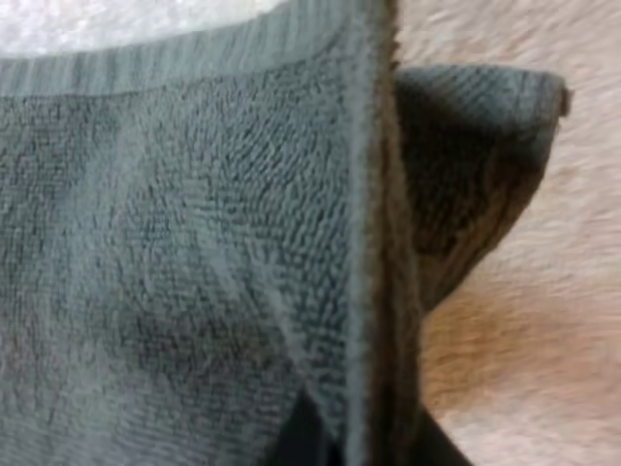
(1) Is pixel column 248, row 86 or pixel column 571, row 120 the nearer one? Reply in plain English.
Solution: For pixel column 248, row 86 versus pixel column 571, row 120, closer to the camera is pixel column 248, row 86.
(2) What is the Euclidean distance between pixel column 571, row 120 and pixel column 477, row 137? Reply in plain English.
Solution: The estimated distance from pixel column 477, row 137 to pixel column 571, row 120 is 0.058m.
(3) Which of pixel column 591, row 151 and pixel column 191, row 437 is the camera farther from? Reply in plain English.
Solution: Of the pair pixel column 591, row 151 and pixel column 191, row 437, the one farther out is pixel column 591, row 151.
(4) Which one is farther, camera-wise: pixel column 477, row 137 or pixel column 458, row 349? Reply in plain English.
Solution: Between pixel column 458, row 349 and pixel column 477, row 137, the one that lies farther from the camera is pixel column 458, row 349.
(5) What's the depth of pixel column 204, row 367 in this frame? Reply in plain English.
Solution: Pixel column 204, row 367 appears at a camera distance of 0.155m.
